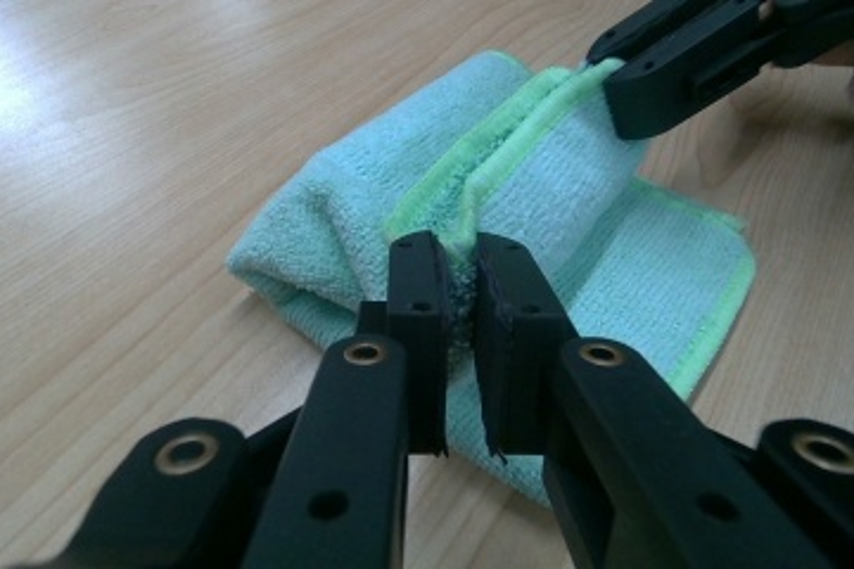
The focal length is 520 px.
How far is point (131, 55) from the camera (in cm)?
24.4
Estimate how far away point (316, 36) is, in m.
0.255
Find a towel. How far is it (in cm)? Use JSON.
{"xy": [494, 157], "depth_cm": 13.1}
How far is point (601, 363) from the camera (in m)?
0.070
